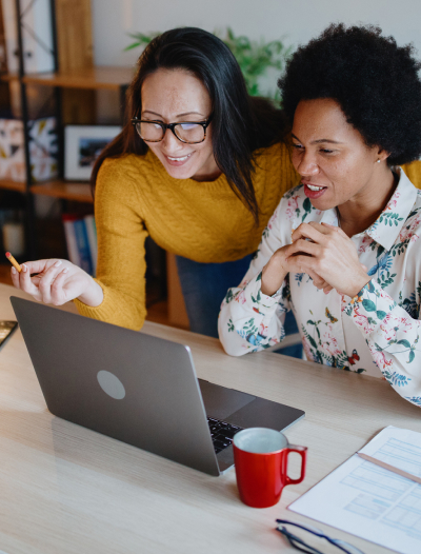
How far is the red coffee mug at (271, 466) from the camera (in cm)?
79.1
